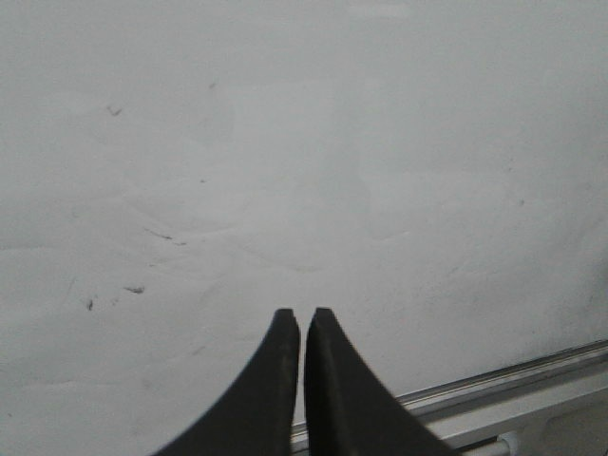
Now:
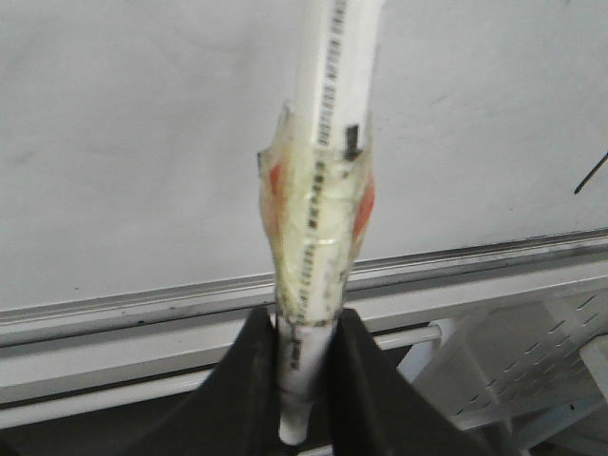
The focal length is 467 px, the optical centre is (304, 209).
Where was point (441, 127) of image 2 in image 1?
[460, 288]
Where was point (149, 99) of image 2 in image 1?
[275, 306]
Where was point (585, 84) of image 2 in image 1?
[556, 243]
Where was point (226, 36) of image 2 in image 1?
[318, 265]
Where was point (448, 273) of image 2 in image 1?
[498, 390]
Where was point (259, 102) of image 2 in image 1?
[338, 295]
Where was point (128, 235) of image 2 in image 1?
hidden
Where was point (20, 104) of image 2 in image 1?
[206, 322]
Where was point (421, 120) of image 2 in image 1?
[445, 286]
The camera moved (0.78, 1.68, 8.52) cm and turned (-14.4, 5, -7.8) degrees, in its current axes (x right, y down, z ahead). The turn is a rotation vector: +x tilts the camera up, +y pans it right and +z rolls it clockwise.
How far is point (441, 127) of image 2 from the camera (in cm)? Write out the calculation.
Match in image 1: (460, 288)
Lens distortion: small
Corrected for the turn = (460, 288) rotated by (14.4, -5, 7.8) degrees = (410, 187)
Disparity in y = 187 - 127 = 60 px
Pixels from centre = 187 - 209 = -22 px
Depth = (focal length * move down - pixels from centre * move ahead) / disparity = (467 * 1.68 - (-22) * 8.52) / 60 = (784.56 - (-187.44)) / 60 = 972 / 60 = 16.2 cm
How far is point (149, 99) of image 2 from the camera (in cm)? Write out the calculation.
Match in image 1: (275, 306)
Lens distortion: small
Corrected for the turn = (275, 306) rotated by (14.4, -5, 7.8) degrees = (230, 180)
Disparity in x = 230 - 149 = 81 px
Pixels from centre = 230 - 304 = -74 px
Depth = (focal length * move right - pixels from centre * move ahead) / disparity = (467 * 0.78 - (-74) * 8.52) / 81 = (364.26 - (-630.48)) / 81 = 994.74 / 81 = 12.3 cm
